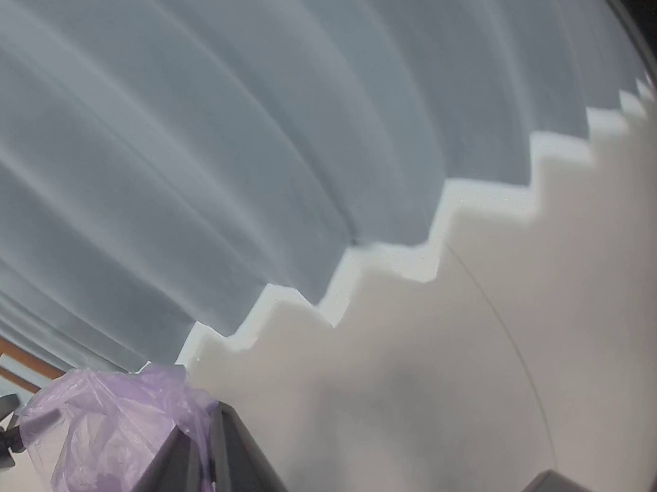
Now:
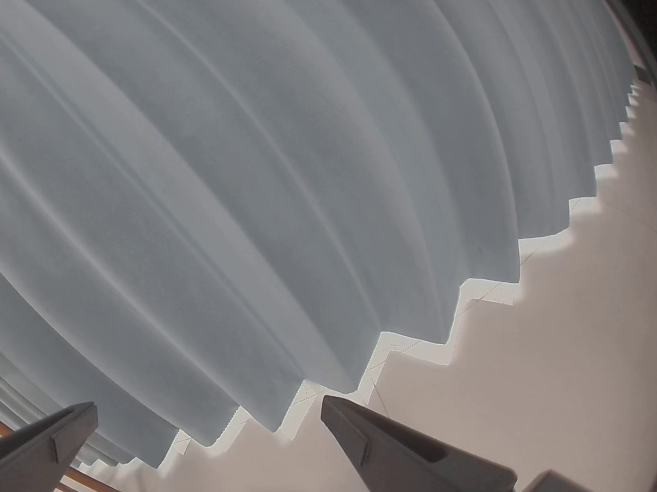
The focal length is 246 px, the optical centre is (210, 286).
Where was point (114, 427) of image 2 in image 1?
[116, 322]
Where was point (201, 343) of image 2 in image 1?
[215, 157]
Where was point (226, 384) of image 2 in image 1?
[253, 222]
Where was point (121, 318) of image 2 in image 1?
[110, 159]
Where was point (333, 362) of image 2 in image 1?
[401, 190]
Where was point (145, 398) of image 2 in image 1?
[146, 268]
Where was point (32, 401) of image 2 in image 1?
[27, 306]
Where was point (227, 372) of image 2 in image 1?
[254, 204]
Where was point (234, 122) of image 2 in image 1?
out of view
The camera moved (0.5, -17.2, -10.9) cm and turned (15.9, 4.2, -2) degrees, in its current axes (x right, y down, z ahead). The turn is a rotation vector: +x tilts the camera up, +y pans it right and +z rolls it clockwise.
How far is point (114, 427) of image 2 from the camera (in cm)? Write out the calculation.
In image 1: (116, 322)
Lens distortion: too large to triangulate
Depth ≈ 57.4 cm
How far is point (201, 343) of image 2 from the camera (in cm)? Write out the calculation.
In image 1: (215, 157)
Lens distortion: too large to triangulate
Depth ≈ 41.4 cm
